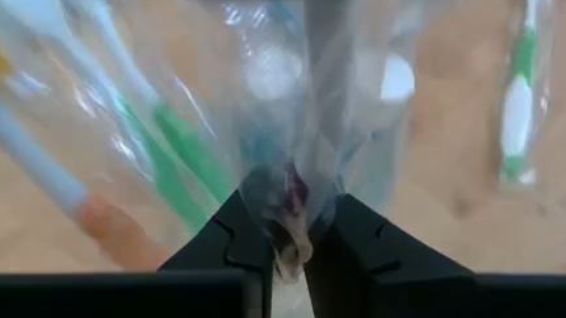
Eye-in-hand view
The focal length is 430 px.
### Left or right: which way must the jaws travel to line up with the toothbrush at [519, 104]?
right

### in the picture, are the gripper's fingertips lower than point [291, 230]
no

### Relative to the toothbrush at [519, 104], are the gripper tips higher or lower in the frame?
lower

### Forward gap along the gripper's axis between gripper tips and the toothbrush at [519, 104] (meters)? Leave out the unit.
0.135

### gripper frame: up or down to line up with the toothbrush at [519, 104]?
down

